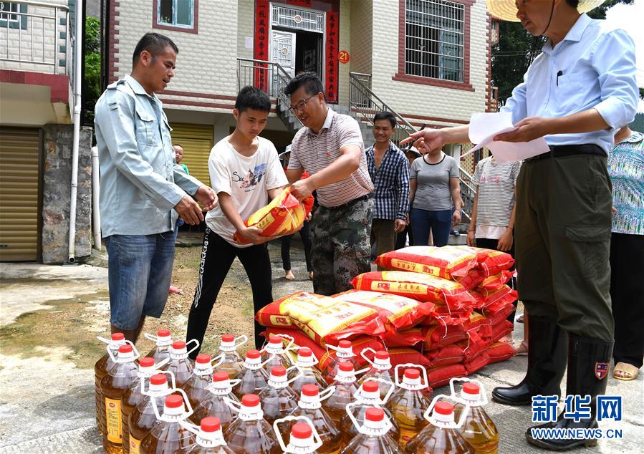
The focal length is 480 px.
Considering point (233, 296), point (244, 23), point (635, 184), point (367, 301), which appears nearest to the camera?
point (367, 301)

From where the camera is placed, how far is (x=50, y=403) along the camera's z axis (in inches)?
109

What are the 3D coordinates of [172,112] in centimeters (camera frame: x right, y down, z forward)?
(-376, -288, 1202)

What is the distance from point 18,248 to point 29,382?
6.05m

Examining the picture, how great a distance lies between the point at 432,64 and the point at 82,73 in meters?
9.18

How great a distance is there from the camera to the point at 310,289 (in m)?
6.17

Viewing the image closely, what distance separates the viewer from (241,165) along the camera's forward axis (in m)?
3.13

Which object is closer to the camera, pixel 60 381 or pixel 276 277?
pixel 60 381

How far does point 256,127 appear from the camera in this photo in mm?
3055

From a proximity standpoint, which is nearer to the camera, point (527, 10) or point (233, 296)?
point (527, 10)

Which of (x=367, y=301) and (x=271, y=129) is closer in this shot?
(x=367, y=301)

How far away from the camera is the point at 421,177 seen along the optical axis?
5484 millimetres

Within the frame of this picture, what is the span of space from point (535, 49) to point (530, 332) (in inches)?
1008

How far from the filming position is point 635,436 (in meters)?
2.32

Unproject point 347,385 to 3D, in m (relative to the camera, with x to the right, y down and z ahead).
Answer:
(0.10, 0.60, 1.81)

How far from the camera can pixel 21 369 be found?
3357mm

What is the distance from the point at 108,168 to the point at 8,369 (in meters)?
1.84

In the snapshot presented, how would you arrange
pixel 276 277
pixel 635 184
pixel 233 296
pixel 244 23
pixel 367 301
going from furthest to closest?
pixel 244 23
pixel 276 277
pixel 233 296
pixel 635 184
pixel 367 301

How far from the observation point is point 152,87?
8.98 feet

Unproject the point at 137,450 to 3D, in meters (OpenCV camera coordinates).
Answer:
(-0.62, 0.75, 1.61)

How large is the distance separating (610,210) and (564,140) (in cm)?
38

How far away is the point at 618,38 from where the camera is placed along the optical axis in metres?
2.14

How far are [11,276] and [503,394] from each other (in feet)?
23.2
